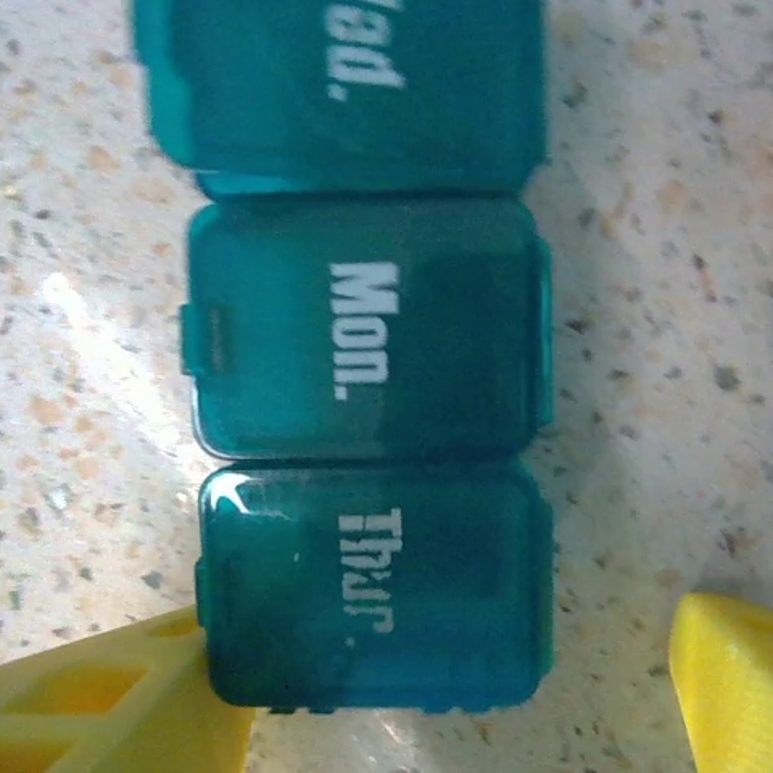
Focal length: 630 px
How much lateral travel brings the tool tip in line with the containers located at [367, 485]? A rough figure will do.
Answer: left 11 millimeters
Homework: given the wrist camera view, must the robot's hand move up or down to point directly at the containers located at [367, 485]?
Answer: up
